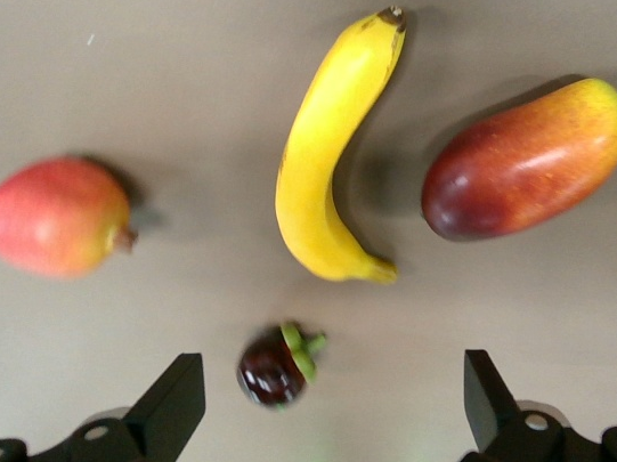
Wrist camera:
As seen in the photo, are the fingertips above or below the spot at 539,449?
Above
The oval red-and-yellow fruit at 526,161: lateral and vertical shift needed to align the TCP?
Right: 9.2 cm, then up: 7.3 cm
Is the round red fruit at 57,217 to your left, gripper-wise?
Yes
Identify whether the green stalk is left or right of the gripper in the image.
Left
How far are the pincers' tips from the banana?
12.1 cm
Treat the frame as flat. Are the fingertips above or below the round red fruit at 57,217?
Below
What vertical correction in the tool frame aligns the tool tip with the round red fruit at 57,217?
Up: 3.9 cm
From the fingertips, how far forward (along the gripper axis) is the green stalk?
19.9 cm
